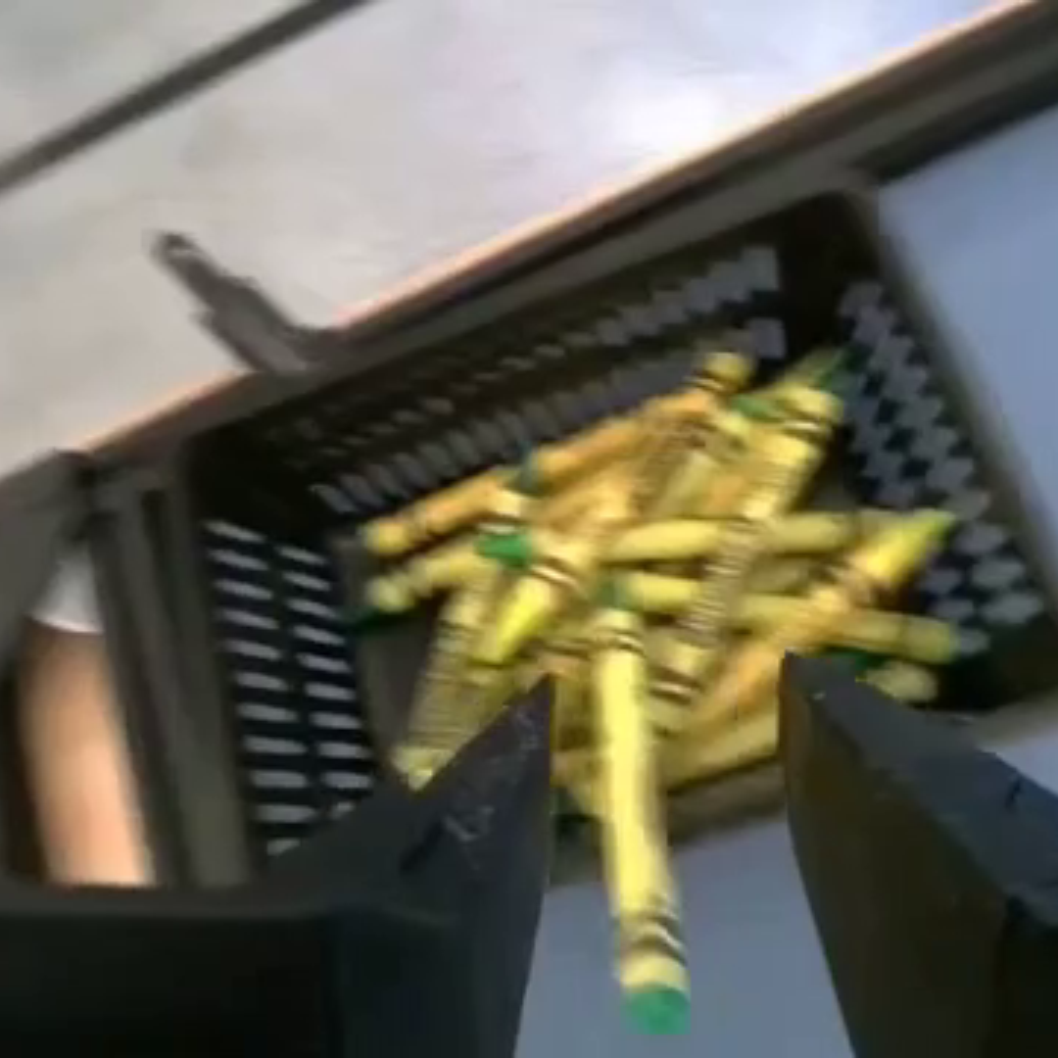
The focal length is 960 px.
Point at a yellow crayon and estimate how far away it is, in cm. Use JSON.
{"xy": [886, 559], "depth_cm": 18.8}
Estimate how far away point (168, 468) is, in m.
0.20
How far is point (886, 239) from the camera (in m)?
0.18
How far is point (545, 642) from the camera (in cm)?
20.0
